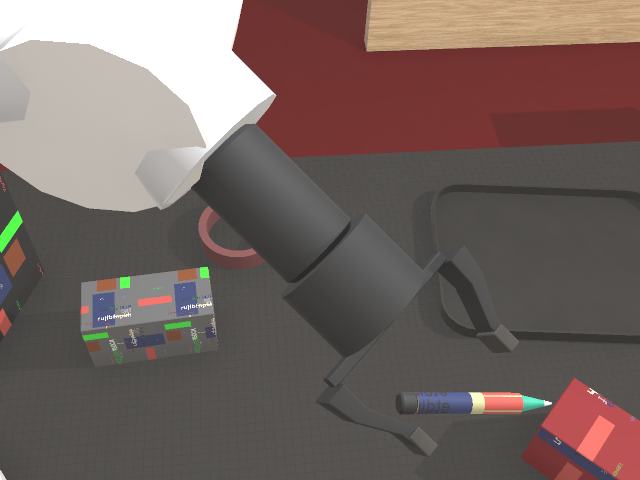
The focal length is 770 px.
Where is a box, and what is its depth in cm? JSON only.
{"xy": [148, 316], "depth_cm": 75.8}
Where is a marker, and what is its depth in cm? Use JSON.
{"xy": [465, 403], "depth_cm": 40.2}
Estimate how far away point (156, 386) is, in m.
0.793
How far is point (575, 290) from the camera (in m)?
0.881
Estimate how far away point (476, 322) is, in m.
0.421
